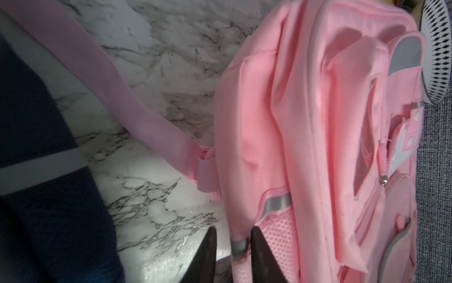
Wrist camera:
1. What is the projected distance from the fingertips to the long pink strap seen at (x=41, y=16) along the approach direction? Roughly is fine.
6 cm in the pointing direction.
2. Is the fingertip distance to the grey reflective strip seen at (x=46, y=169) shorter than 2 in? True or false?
False
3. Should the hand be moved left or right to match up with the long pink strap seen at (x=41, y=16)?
Left, that's it.
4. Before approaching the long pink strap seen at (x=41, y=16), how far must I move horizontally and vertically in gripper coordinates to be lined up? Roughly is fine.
Shift 11 cm to the left and 11 cm up.
